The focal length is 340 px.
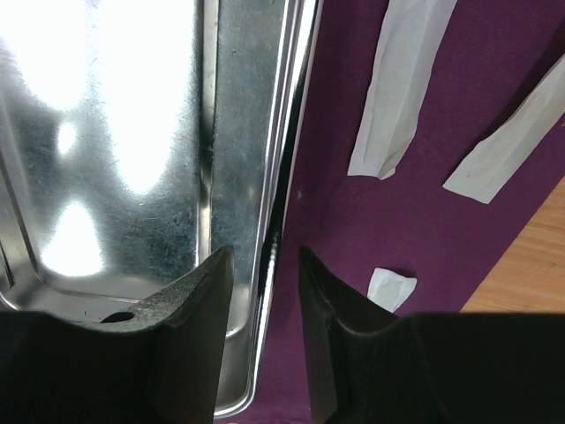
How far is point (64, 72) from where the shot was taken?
0.13 m

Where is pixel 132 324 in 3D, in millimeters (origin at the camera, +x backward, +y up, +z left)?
(-66, -22, 28)

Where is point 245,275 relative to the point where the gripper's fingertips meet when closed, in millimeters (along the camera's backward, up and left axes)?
(-32, -15, 12)

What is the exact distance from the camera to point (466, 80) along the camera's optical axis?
12.8cm

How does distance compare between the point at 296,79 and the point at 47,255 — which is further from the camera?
the point at 47,255

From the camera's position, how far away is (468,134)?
13.9 centimetres

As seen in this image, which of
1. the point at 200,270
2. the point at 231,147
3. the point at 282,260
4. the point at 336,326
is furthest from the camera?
the point at 282,260

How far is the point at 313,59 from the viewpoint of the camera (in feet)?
0.41

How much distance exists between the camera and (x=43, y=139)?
0.14 m

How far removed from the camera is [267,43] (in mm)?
122

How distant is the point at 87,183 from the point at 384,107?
0.436 feet

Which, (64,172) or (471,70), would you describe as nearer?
(471,70)

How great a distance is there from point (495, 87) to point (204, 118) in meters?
0.11

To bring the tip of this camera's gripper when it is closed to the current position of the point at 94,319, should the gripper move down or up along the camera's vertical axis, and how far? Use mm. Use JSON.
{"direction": "down", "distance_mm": 46}

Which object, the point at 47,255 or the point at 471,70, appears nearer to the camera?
the point at 471,70

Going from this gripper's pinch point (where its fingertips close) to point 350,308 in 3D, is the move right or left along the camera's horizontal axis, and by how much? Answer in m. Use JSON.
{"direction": "right", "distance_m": 0.023}

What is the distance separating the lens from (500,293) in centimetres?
18.9

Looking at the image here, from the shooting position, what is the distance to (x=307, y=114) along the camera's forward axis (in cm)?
13.5

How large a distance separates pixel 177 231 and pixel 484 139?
0.14m

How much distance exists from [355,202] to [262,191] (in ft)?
0.14

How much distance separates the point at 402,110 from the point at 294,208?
0.06m

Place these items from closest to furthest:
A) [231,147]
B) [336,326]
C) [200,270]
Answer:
[336,326] → [200,270] → [231,147]

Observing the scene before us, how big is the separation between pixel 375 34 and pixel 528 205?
107 millimetres

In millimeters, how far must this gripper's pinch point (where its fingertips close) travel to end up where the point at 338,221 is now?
39

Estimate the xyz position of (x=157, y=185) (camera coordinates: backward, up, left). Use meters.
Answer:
(-0.156, 0.011, 0.056)

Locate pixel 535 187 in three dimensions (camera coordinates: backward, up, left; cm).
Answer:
(-15.2, 1.0, -11.4)

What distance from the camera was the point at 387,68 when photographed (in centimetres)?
12.5
